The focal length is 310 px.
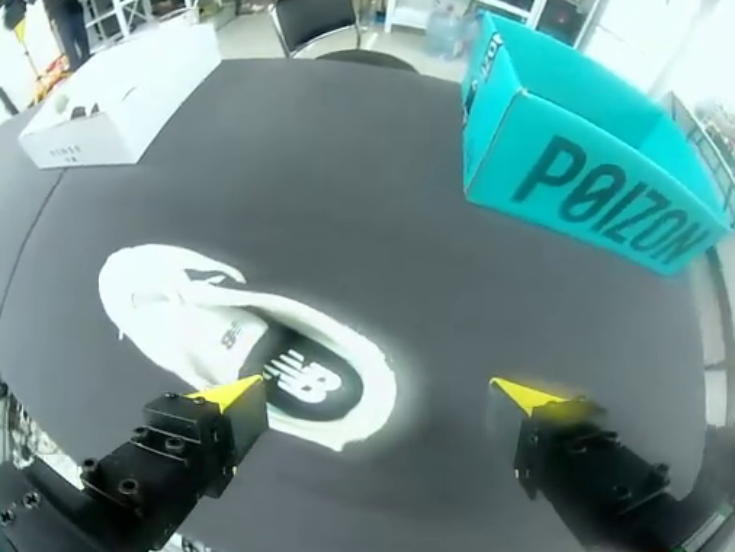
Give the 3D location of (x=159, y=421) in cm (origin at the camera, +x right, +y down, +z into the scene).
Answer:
(-5.8, 4.1, 6.4)

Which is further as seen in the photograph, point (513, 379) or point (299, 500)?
point (513, 379)

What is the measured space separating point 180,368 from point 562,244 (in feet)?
1.421

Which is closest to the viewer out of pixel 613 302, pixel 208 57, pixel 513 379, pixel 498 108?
pixel 498 108

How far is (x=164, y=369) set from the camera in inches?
9.28

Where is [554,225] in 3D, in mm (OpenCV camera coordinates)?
(227, -61, 322)

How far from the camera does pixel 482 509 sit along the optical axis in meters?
0.206

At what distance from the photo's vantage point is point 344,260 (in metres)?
0.293

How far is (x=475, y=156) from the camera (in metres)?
0.299

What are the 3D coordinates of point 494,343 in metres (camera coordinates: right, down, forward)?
(0.120, 0.065, 0.270)

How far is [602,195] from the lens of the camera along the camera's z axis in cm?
25.2

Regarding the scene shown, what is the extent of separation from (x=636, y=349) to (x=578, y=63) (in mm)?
452

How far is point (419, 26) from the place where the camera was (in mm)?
1989

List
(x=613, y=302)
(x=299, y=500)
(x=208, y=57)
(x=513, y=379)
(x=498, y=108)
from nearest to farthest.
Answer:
(x=299, y=500) < (x=498, y=108) < (x=513, y=379) < (x=613, y=302) < (x=208, y=57)

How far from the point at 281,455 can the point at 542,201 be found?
1.191 feet

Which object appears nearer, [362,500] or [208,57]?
[362,500]

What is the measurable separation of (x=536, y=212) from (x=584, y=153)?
10.2 centimetres

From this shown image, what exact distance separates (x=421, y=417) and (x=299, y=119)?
0.386m

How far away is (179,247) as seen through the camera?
0.285m

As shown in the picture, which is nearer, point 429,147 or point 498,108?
point 498,108

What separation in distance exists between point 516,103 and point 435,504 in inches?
13.81

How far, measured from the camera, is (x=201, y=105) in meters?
0.385

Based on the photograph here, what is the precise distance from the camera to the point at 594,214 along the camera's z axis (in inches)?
11.02
